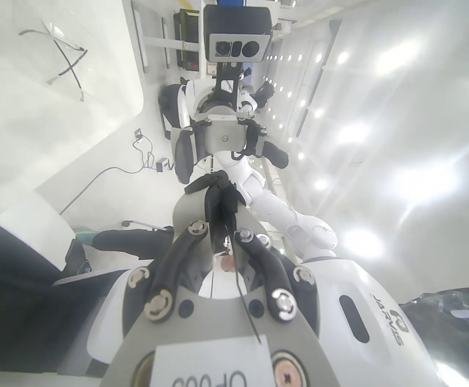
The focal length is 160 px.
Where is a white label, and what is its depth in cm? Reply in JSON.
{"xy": [236, 362], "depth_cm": 4.6}
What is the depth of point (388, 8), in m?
3.018
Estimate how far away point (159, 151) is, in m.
2.186
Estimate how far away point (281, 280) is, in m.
0.066
